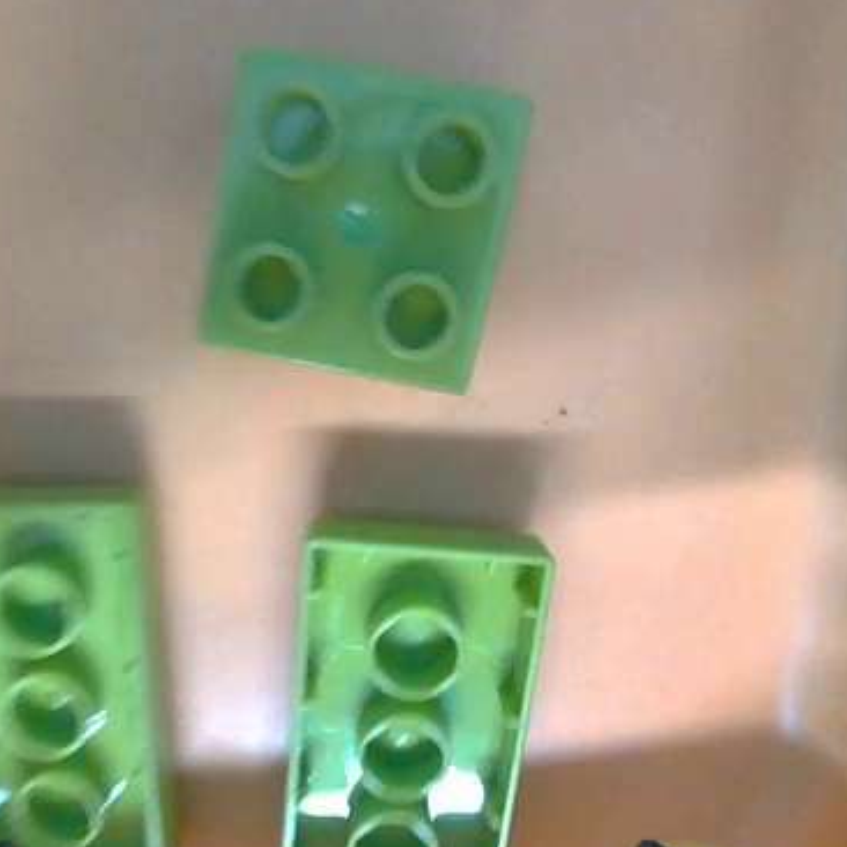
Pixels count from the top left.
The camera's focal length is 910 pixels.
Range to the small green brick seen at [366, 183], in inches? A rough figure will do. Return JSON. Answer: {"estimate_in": 4}
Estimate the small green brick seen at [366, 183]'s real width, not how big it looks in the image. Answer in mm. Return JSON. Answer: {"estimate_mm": 31}
